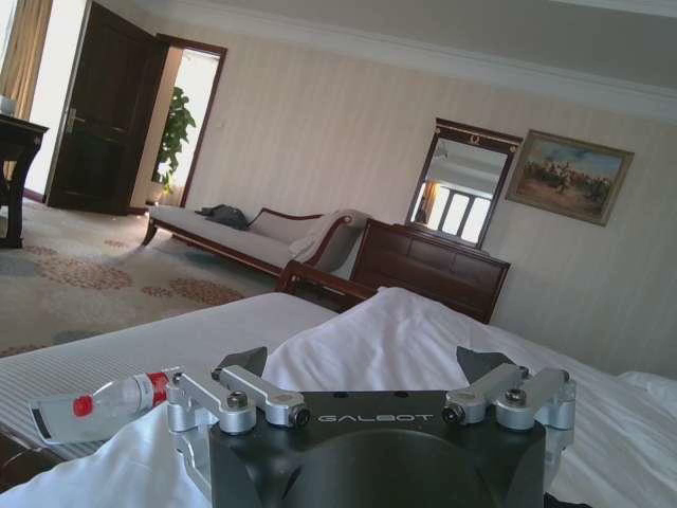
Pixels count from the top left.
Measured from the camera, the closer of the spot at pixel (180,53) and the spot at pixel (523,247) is the spot at pixel (523,247).
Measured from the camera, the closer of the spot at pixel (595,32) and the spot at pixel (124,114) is the spot at pixel (595,32).
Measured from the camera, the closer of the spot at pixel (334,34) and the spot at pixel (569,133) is the spot at pixel (569,133).
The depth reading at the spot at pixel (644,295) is 3.20 meters.
